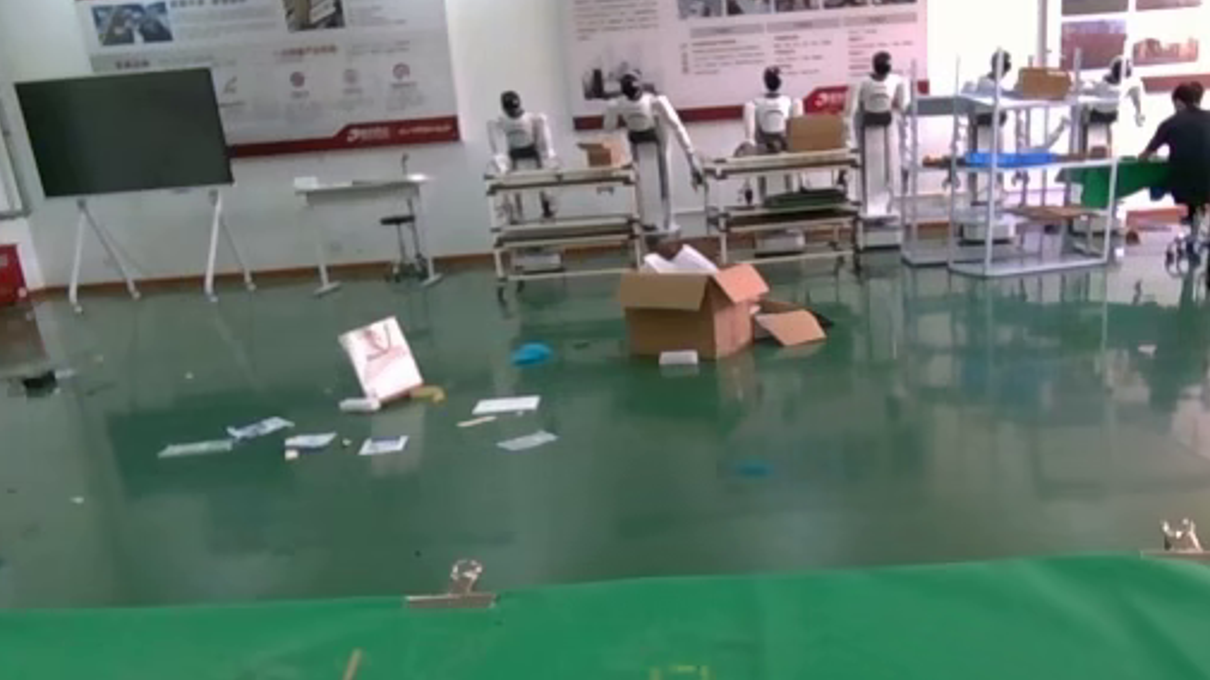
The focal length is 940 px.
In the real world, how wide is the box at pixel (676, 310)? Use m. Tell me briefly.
Maybe 0.35 m.
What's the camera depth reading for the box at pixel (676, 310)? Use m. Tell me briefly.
Somewhere near 4.40 m.
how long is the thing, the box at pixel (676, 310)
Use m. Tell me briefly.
0.62 m.
